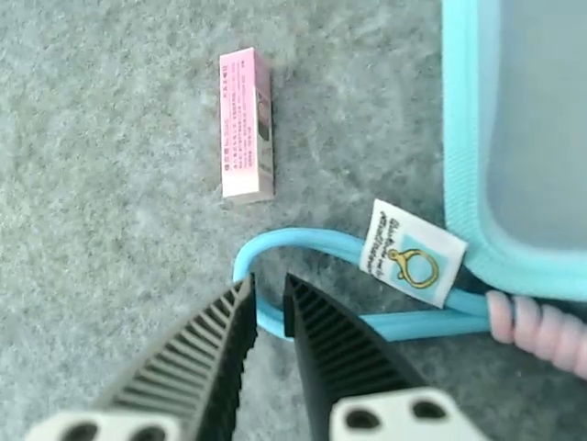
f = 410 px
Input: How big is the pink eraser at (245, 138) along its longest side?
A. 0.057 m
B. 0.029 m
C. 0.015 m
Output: A.
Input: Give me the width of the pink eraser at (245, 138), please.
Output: 0.020 m
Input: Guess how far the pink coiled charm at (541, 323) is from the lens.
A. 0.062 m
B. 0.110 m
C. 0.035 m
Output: B.
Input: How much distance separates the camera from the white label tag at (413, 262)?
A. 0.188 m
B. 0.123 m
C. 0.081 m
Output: B.
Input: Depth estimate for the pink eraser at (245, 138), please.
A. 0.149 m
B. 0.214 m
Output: A.
